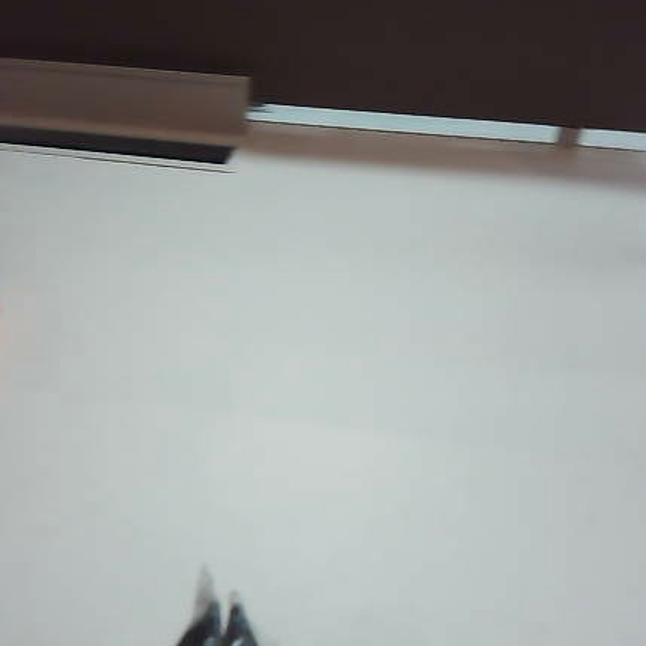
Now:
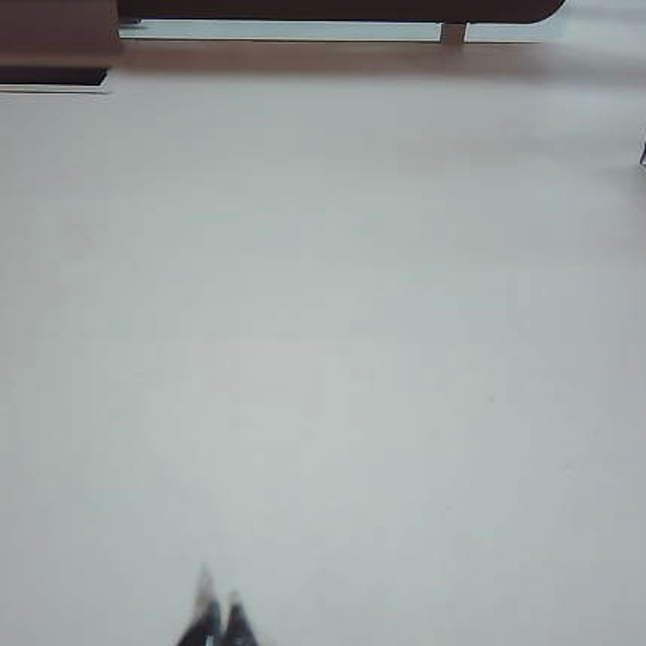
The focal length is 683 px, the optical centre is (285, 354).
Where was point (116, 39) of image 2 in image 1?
[243, 121]
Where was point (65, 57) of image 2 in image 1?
[195, 135]
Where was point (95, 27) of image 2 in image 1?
[225, 109]
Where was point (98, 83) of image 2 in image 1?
[224, 162]
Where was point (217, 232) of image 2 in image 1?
[323, 319]
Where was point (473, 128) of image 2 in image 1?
[584, 236]
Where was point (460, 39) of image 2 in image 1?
[575, 143]
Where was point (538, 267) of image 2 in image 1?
[644, 389]
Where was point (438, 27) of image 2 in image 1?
[554, 130]
